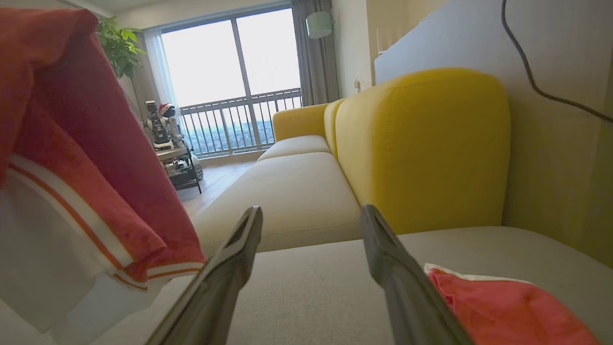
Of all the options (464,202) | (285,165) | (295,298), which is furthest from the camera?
(285,165)

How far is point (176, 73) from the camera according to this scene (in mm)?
3969

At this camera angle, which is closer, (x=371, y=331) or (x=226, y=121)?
(x=371, y=331)

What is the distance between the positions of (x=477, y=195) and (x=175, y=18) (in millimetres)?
4255

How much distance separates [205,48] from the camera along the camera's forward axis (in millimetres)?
3882

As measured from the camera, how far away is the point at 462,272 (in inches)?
13.32

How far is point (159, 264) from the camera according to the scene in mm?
188

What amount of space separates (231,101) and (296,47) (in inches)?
50.94

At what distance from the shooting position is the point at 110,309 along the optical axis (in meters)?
0.18

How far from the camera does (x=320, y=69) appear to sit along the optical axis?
11.943 feet

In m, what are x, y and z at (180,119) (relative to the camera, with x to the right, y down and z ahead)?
(-2.032, -0.857, 4.040)

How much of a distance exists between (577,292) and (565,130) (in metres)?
0.30

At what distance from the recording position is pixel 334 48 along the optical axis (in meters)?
3.56

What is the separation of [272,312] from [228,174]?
9.926 feet

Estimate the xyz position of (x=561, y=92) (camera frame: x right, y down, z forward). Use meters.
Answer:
(0.459, -0.146, 0.432)

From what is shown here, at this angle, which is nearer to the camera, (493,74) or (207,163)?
(493,74)

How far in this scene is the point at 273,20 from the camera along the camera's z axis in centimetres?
373.7

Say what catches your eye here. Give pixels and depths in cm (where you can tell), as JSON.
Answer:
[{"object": "hanging garment", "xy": [87, 157]}, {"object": "cloth", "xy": [506, 311], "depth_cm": 22.9}, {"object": "yellow back cushion", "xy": [427, 147], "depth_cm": 54.7}]
